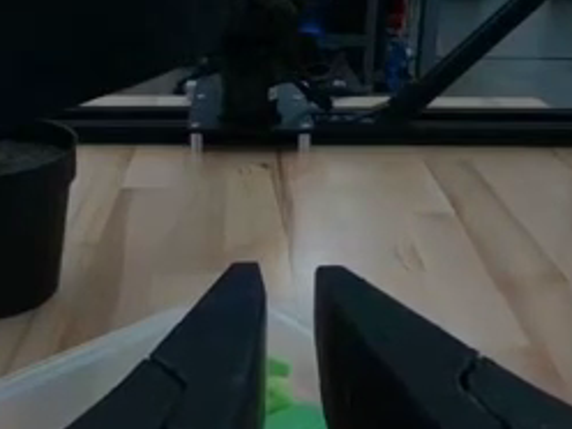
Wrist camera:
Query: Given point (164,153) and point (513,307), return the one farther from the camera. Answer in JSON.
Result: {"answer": "point (164,153)"}
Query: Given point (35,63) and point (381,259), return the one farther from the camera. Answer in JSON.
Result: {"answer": "point (381,259)"}
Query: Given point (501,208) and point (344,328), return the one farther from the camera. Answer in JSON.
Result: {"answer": "point (501,208)"}
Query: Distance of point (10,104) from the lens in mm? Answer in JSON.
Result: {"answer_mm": 310}
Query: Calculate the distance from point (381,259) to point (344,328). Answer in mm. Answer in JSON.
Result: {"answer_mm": 482}
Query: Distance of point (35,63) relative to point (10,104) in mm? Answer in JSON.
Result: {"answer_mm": 21}
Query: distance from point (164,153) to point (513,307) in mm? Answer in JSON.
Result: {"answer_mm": 390}
